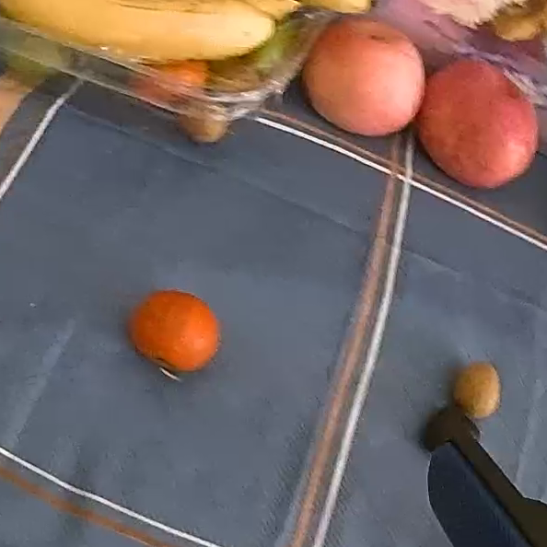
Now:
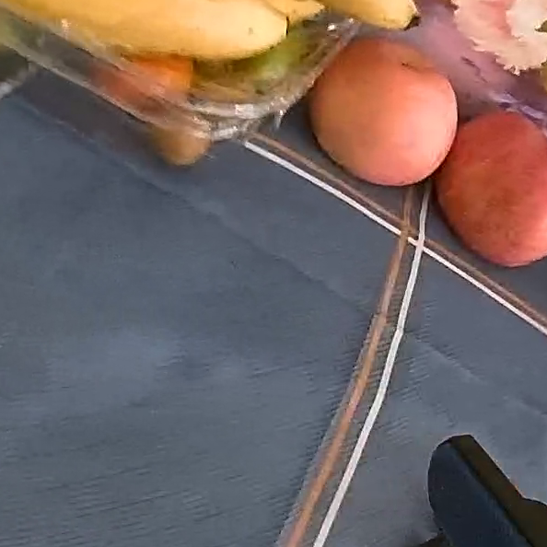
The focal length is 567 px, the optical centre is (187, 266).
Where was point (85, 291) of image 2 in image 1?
[149, 246]
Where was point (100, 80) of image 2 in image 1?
[135, 86]
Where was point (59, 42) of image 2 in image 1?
[98, 61]
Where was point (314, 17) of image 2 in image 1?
[294, 10]
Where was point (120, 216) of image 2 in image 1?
[166, 188]
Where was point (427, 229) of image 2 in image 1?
[413, 166]
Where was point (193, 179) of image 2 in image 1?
[219, 151]
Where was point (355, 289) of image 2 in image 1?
[357, 220]
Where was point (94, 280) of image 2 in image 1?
[155, 237]
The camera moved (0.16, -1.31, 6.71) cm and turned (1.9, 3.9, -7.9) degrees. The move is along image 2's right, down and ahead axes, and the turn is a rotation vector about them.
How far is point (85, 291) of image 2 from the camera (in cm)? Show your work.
In image 1: (149, 246)
Lens distortion: small
Without the rotation = (149, 246) rotated by (-1.9, -3.9, 7.9) degrees = (112, 257)
Shift in y = 257 − 291 = -34 px
Pixels from centre = 257 − 266 = -9 px
Depth = (focal length × move down − pixels from centre × move ahead) / shift = (567 × (-1.31) − (-9) × 6.71) / (-34) = (-742.77 − (-60.39)) / (-34) = -682.38 / (-34) = 20.1 cm
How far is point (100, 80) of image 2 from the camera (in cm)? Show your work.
In image 1: (135, 86)
Lens distortion: too large to triangulate
Depth ≈ 20.2 cm
